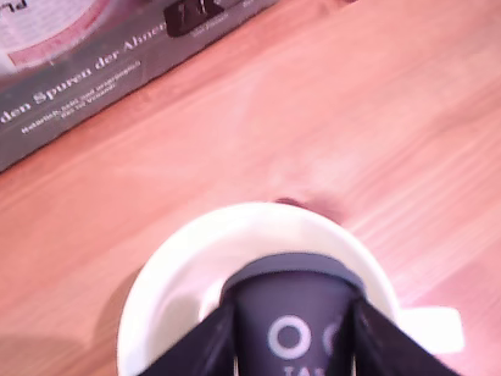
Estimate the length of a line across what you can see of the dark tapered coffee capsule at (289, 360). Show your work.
True size ≈ 2.4 cm
Edges: (238, 360), (351, 360)
Apparent size = 351 − 238 = 113 px
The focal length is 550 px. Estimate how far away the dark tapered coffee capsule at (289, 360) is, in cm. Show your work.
Distance = focal length × true size / apparent size = 550 × 2.4 / 113 = 11.7 cm
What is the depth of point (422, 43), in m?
0.28
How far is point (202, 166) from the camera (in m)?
0.26
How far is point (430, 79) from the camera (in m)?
0.28
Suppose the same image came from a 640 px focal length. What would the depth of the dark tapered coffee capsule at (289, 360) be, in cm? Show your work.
Distance = focal length × true size / apparent size = 640 × 2.4 / 113 = 13.6 cm
